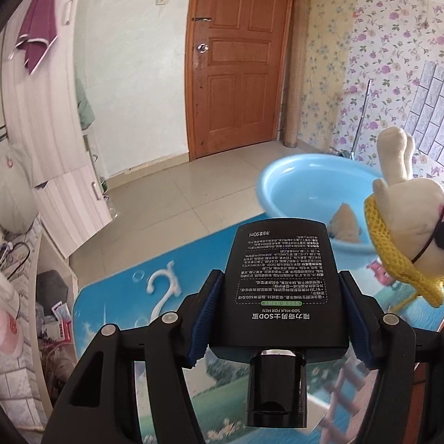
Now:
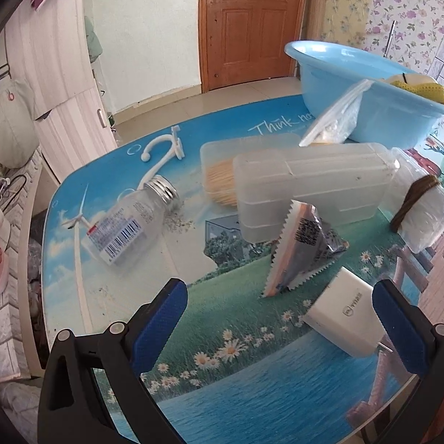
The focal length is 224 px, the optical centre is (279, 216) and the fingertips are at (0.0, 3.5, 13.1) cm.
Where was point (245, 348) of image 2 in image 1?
[237, 428]
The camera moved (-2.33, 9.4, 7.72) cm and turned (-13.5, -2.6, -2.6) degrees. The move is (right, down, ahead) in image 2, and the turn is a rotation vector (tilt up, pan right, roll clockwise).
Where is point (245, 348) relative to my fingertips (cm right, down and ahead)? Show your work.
In image 1: (237, 428)
Lens distortion: too large to triangulate
Depth by eye ≈ 11.7 cm
Right of the camera ≈ -2.1 cm
Down from the camera ≈ 8.0 cm
From the fingertips = (right, down, depth) − fingertips = (-2.1, 8.0, 11.7) − (0.0, 3.5, 13.1) = (-2.1, 4.5, -1.4) cm
Would the fingertips close on that exact spot? no
